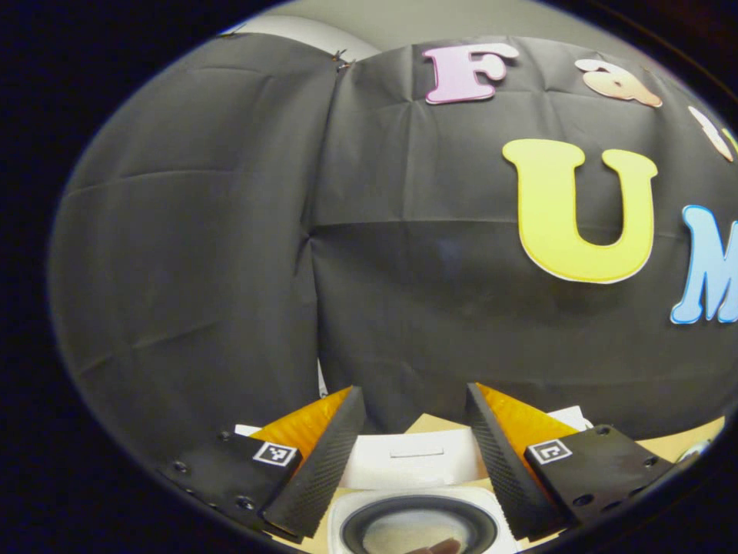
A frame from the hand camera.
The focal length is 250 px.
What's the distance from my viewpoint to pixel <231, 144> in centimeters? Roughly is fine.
50

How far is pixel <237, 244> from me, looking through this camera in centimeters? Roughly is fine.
57

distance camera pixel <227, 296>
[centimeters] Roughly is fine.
55

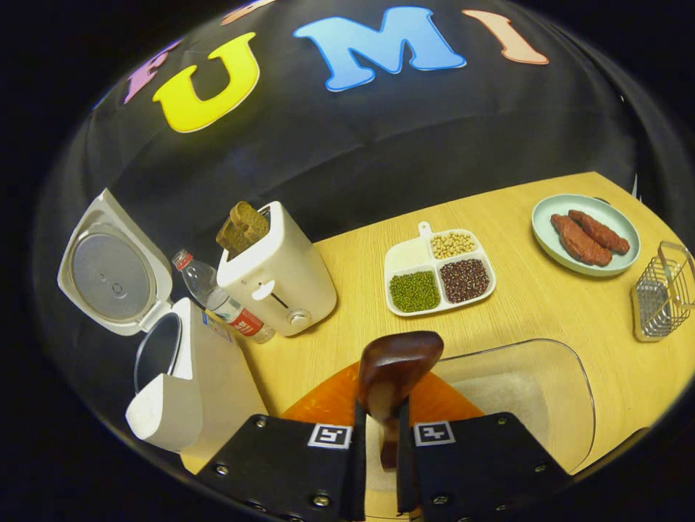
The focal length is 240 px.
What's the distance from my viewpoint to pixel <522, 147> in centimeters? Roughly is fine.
40

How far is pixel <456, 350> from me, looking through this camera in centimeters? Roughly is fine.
23

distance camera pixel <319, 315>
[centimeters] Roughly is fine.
35

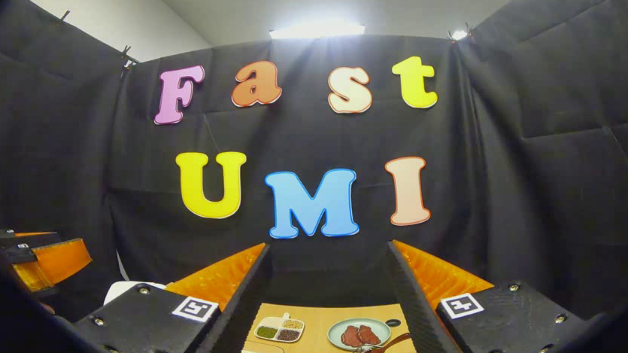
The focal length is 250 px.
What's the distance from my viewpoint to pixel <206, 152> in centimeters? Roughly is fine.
94

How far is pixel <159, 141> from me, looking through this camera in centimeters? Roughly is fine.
94

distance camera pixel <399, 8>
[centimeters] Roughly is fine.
194

